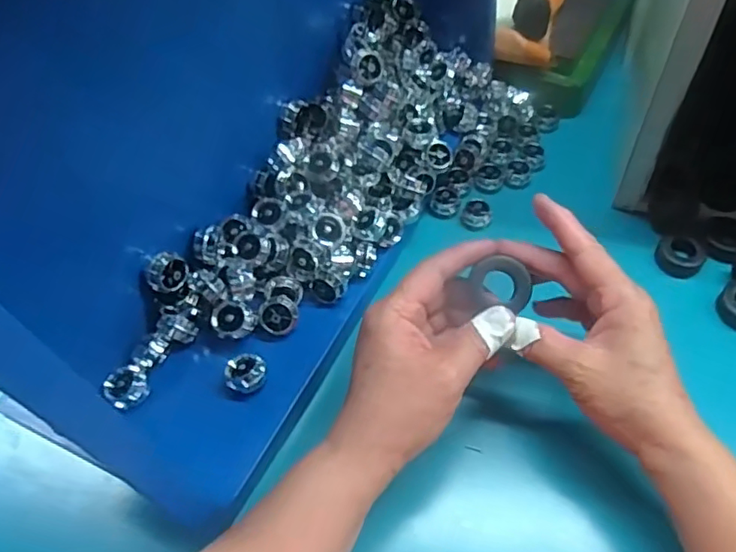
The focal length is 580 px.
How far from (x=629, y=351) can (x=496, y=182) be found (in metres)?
0.241

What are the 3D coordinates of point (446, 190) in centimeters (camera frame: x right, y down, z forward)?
(6.7, -7.1, 48.6)

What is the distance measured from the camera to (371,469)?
0.971 feet

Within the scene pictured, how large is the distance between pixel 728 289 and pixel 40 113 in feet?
1.508

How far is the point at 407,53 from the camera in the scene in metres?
0.508

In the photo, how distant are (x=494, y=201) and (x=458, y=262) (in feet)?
0.567

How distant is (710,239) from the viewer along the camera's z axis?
1.468ft

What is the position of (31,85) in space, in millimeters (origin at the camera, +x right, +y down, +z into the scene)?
(-171, -99, 340)

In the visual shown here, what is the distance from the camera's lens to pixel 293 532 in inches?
11.27

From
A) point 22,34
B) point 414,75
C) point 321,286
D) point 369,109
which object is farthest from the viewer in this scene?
point 414,75

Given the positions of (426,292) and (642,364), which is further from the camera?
(426,292)

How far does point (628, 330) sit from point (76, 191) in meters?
0.342

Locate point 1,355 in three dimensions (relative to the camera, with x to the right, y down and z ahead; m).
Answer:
(-0.107, 0.024, 0.192)

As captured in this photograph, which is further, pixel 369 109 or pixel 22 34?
pixel 369 109

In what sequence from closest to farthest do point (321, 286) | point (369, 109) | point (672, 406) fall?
point (672, 406), point (321, 286), point (369, 109)

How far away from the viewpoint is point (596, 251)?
0.314 metres

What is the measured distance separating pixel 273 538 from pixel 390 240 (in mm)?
220

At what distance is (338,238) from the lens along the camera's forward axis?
41.4 centimetres

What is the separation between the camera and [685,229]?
0.454m

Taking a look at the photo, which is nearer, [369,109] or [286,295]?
[286,295]

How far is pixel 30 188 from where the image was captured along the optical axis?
370 millimetres

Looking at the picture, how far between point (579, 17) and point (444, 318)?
40.2 centimetres

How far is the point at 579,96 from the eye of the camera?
539 mm
